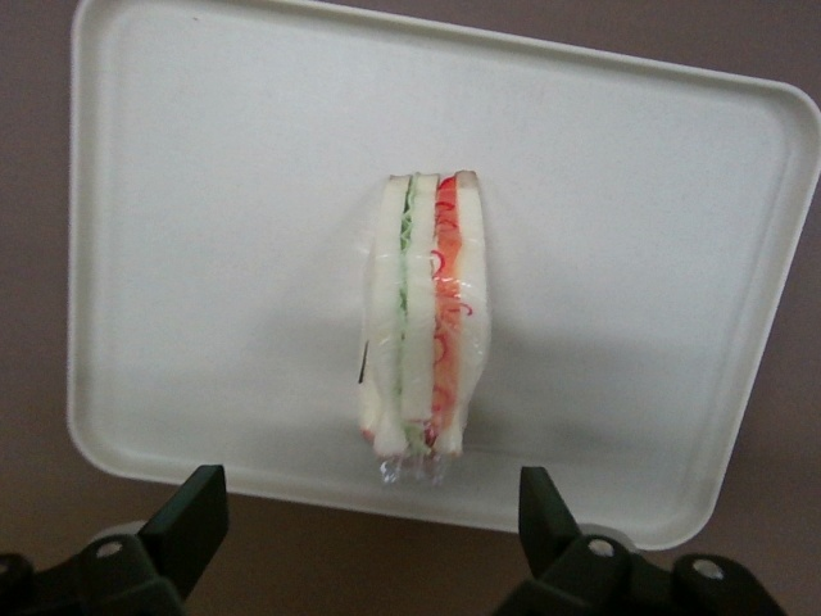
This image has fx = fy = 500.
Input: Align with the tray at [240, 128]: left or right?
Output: left
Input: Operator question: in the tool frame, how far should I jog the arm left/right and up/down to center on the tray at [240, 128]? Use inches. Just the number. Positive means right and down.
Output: [-3.1, -5.2]
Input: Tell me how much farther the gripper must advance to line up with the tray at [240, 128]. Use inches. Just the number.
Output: 4.7
